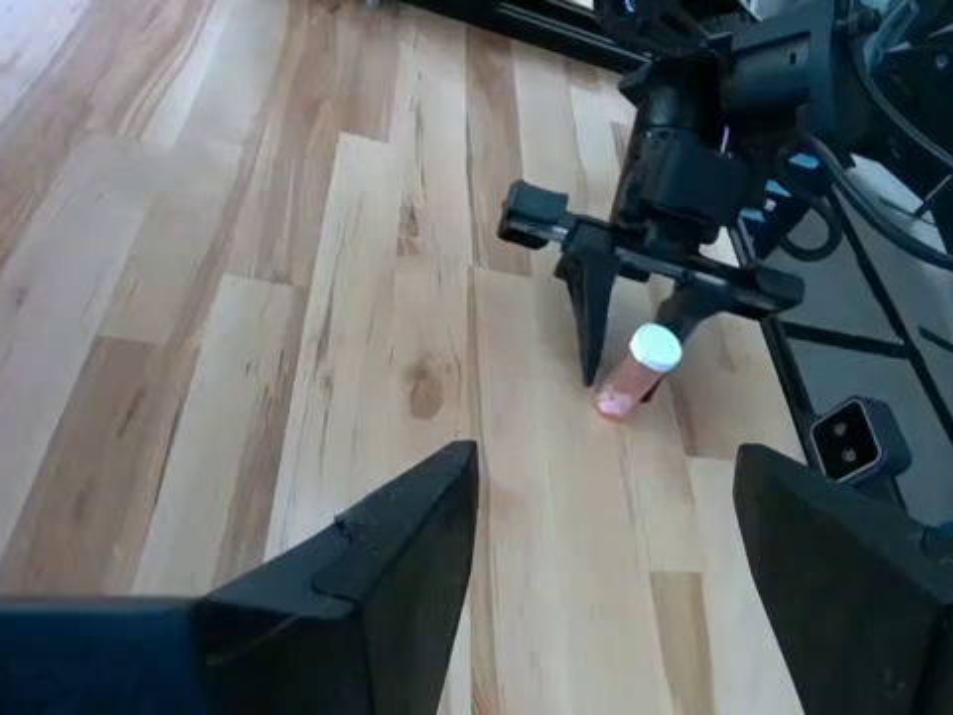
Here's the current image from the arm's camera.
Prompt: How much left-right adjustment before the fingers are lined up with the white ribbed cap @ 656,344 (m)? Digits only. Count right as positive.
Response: 0.039

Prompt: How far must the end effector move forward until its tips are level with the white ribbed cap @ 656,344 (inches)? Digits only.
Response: 8.9

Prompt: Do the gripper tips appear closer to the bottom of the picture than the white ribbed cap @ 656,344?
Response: yes

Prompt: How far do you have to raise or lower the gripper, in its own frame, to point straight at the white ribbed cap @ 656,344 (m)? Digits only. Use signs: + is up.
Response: -0.051

